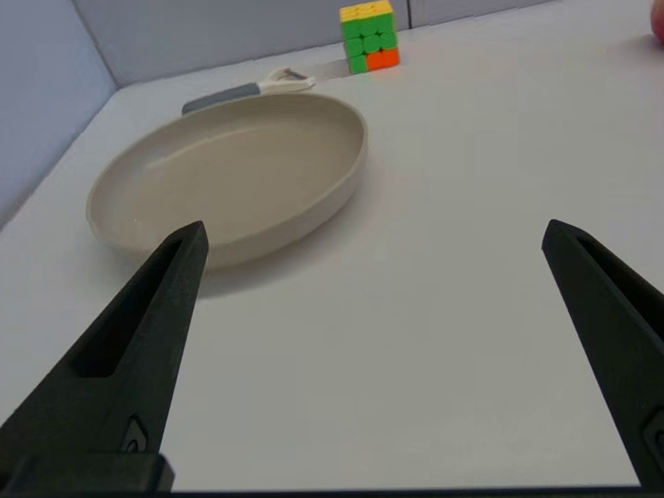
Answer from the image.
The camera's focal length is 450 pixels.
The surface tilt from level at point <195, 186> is 1°.
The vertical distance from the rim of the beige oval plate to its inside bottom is 3 centimetres.
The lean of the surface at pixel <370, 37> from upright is 1°.
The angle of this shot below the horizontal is 41°.
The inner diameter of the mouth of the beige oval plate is 20 centimetres.
